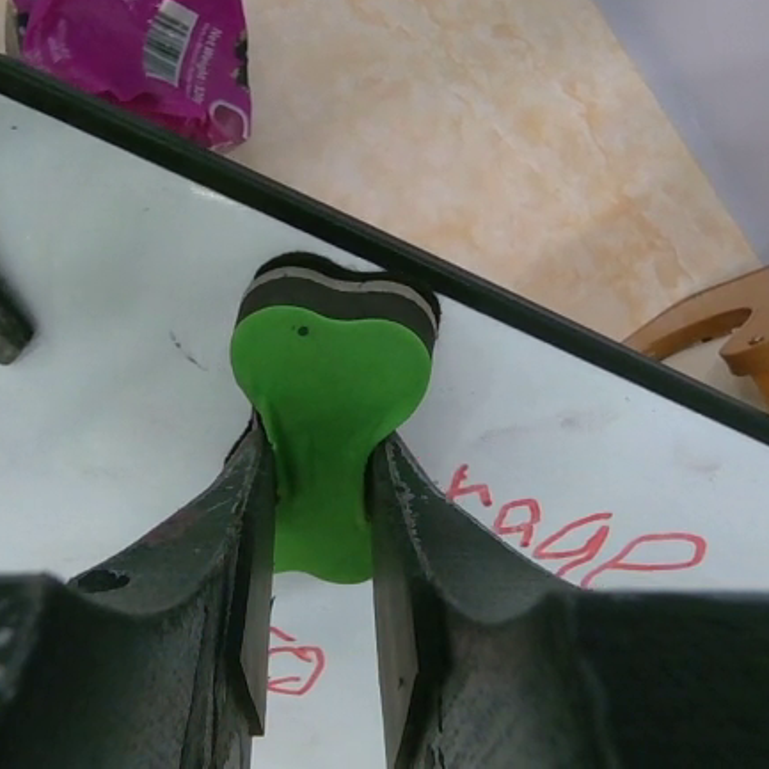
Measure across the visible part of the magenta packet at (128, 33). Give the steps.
Physical size ≈ 10.8 cm
Opposite edges: (7, 33), (245, 33)
Apparent size = 245 - 7 = 238 px
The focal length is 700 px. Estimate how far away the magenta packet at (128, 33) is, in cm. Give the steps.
Distance = focal length × physical size / apparent size = 700 × 10.8 / 238 = 31.8 cm
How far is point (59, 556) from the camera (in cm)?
18.2
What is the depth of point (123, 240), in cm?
13.4
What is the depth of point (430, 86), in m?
0.456
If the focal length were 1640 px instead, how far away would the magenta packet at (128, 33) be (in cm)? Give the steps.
Distance = focal length × physical size / apparent size = 1640 × 10.8 / 238 = 74.4 cm
